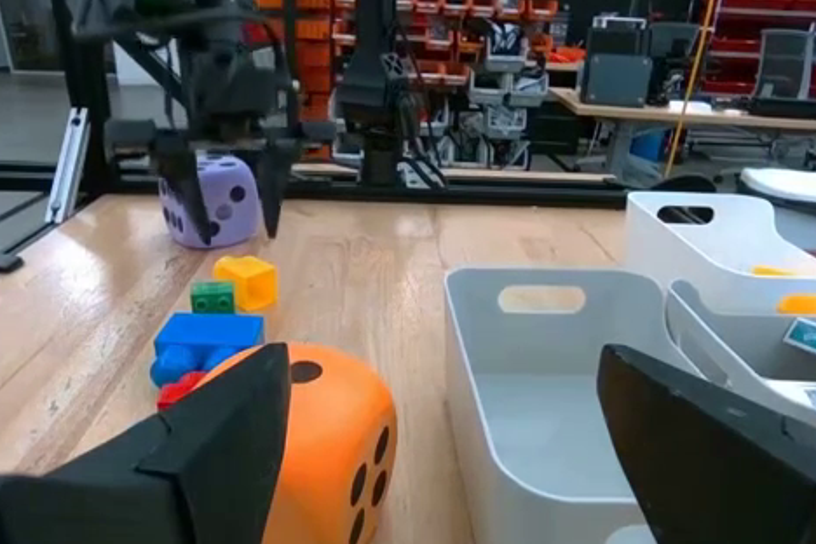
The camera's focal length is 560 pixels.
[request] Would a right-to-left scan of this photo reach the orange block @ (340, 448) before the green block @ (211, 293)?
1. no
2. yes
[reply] 2
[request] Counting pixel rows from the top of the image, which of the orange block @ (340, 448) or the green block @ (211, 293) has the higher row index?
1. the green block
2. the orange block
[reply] 2
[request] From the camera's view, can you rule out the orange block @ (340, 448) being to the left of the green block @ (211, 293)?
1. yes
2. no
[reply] 1
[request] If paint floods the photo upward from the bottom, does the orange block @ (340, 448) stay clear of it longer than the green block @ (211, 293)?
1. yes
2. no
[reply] 2
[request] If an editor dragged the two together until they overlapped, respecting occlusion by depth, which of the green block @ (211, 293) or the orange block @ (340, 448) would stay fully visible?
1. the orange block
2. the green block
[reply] 1
